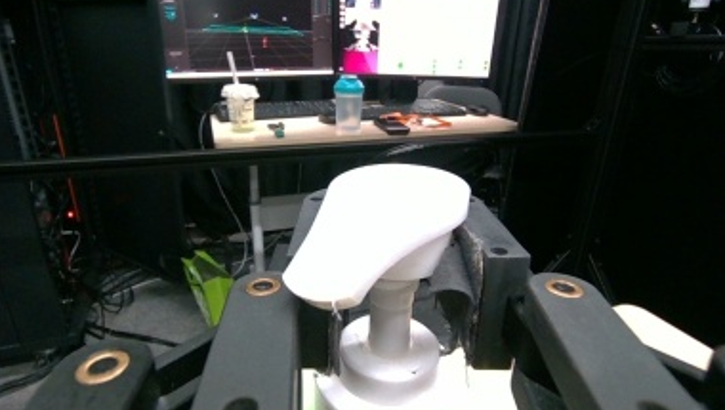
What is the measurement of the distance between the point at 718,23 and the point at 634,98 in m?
0.252

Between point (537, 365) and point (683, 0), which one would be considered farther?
point (683, 0)

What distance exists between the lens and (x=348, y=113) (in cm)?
123.8

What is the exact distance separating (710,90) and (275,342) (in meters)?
1.465

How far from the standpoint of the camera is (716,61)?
1.105 metres

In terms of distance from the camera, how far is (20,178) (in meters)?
0.816

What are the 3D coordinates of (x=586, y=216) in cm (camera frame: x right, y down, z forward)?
(76.5, 3.9, 142.7)

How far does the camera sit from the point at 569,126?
1.355 metres

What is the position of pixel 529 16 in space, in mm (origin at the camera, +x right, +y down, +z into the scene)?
(853, -967, 2116)

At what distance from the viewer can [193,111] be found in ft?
4.834

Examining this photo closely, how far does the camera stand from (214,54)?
4.400 feet

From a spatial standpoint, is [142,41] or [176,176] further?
[176,176]

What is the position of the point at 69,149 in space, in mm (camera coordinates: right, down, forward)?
(-1114, -211, 1526)

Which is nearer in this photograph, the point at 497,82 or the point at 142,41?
the point at 142,41

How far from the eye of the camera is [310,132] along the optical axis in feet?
4.053

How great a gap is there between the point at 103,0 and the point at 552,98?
4.749ft

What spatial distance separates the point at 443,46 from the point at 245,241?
1281 millimetres

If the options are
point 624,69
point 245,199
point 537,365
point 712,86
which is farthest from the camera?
point 245,199

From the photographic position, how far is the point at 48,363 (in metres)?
1.282

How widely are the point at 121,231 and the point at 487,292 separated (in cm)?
194.6

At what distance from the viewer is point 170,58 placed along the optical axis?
1285 mm

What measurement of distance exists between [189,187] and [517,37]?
1815 mm

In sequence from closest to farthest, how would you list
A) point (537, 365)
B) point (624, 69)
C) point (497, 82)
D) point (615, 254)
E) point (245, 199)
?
point (537, 365), point (624, 69), point (615, 254), point (245, 199), point (497, 82)
